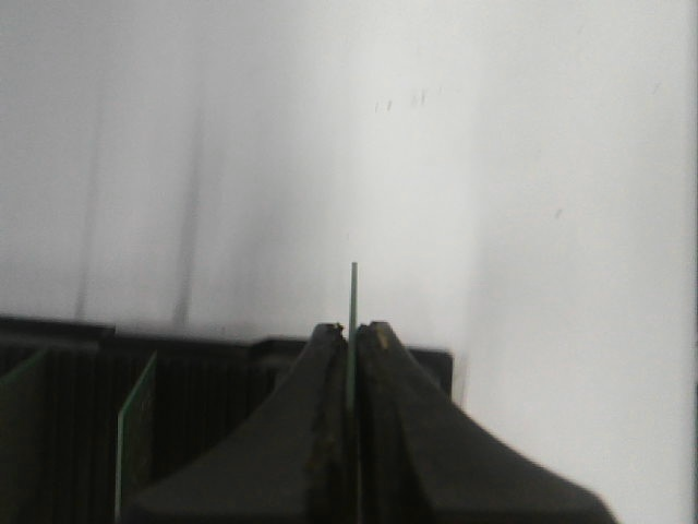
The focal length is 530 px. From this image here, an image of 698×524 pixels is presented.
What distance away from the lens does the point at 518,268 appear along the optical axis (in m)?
0.25

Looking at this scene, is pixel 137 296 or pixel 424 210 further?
pixel 137 296

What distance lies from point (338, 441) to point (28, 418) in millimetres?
217

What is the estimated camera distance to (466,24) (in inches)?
10.39

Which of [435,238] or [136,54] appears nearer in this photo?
[435,238]

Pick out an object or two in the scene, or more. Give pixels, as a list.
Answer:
- thin green circuit board [354,293]

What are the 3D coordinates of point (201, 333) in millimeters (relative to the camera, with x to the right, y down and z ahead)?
(-77, 50, 279)

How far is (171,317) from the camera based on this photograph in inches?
11.13

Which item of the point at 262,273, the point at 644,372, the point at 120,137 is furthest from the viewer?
the point at 120,137

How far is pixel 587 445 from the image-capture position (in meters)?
0.24

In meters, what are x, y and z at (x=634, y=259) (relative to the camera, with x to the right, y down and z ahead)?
(0.128, 0.010, 0.243)

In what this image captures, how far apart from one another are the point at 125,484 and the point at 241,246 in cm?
12.2

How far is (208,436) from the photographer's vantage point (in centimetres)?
23.9

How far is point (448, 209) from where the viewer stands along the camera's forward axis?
0.853 feet

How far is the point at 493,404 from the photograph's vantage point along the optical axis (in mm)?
250

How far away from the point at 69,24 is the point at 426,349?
267mm

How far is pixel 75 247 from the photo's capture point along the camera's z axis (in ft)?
0.97

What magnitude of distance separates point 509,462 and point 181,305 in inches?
9.52
